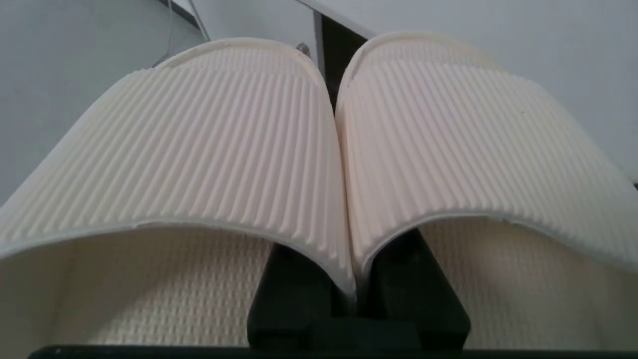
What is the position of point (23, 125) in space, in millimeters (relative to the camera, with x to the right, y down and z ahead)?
(-1288, -233, 1432)

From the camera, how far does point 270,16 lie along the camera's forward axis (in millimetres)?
398

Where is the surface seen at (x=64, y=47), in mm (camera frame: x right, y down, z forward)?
(-1209, -626, 1560)

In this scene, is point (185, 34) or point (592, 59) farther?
point (185, 34)

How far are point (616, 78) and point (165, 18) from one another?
1.72 m

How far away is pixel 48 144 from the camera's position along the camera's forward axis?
4.536ft

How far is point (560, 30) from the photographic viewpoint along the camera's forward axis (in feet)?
0.97

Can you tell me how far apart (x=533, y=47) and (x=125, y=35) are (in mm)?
1752

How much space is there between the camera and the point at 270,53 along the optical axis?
15.4cm

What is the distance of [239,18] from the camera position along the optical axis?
45.5 centimetres

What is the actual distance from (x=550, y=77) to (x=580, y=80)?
2.3 cm

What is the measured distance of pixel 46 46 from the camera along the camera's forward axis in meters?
1.57

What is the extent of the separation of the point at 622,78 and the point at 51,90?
6.335 ft

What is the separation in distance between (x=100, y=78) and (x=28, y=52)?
436 millimetres

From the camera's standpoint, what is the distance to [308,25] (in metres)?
0.36

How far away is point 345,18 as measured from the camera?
1.078 ft

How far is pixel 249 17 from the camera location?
434 mm

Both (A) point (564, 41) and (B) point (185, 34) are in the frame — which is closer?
(A) point (564, 41)

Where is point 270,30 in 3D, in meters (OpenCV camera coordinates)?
(-0.060, -0.191, 0.422)

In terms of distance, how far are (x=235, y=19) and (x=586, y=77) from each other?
1.369ft
